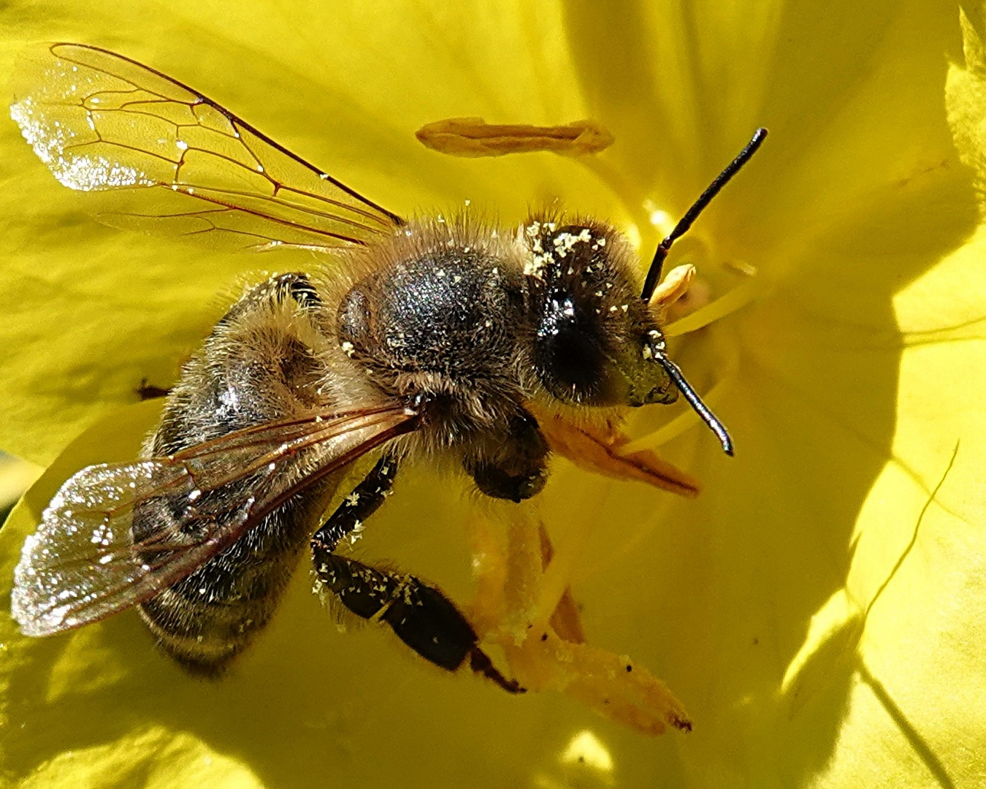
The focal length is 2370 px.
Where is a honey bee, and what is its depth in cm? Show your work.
Location: (318, 369)
Endpoints: (52, 499), (656, 315)
Size in pixels = √((656 − 52)² + (499 − 315)²) = 631 px
Actual size ≈ 1.3 cm
Distance = focal length × actual size / size in pixels = 2370 × 1.3 / 631 = 4.9 cm
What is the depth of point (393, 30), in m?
0.053
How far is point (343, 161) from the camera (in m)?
0.055
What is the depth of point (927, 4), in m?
0.047
